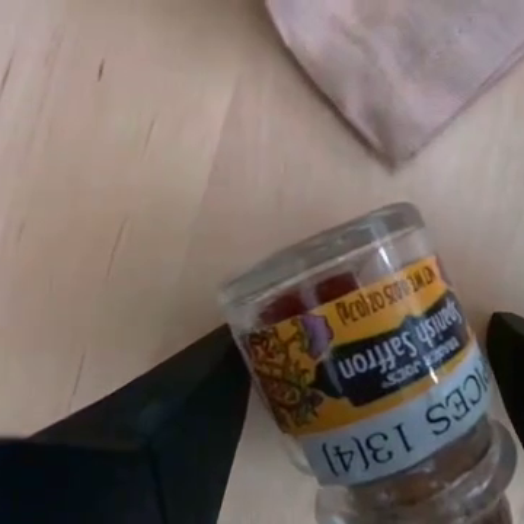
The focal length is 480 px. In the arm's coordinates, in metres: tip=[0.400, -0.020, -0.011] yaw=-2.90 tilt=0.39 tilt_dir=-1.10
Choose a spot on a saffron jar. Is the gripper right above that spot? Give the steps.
Saffron jar: at (366, 350)
Spot straight below the gripper: (370, 341)
Gap right in the picture ≈ -0.001 m
Gap up in the picture ≈ 0.003 m
Picture right, in the arm's axes = (cos(yaw), sin(yaw)) = (cos(-2.90), sin(-2.90)) = (-0.971, -0.239)
Picture up, in the arm's axes = (-sin(yaw), cos(yaw)) = (0.239, -0.971)
Move = gap right × picture right + gap up × picture up = -0.001 × (-0.971, -0.239) + 0.003 × (0.239, -0.971) = (0.002, -0.003) m
Goal = tip + move = (0.400, -0.020) + (0.002, -0.003) = (0.402, -0.023) m
Length of the move = √(0.002² + (-0.003)²) = 0.004 m
Lined up (within 0.02 m)? 0.004 < 0.02, so yes
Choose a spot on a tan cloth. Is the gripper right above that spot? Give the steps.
Tan cloth: at (412, 53)
Spot straight below the gripper: (370, 341)
Gap right in the picture ≈ 0.009 m
Gap up in the picture ≈ 0.061 m
Picture right, in the arm's axes = (cos(yaw), sin(yaw)) = (cos(-2.90), sin(-2.90)) = (-0.971, -0.239)
Picture up, in the arm's axes = (-sin(yaw), cos(yaw)) = (0.239, -0.971)
Move = gap right × picture right + gap up × picture up = 0.009 × (-0.971, -0.239) + 0.061 × (0.239, -0.971) = (0.006, -0.061) m
Goal = tip + move = (0.400, -0.020) + (0.006, -0.061) = (0.406, -0.081) m
Length of the move = √(0.006² + (-0.061)²) = 0.061 m
Lined up (within 0.02 m)? 0.061 ≥ 0.02, so no
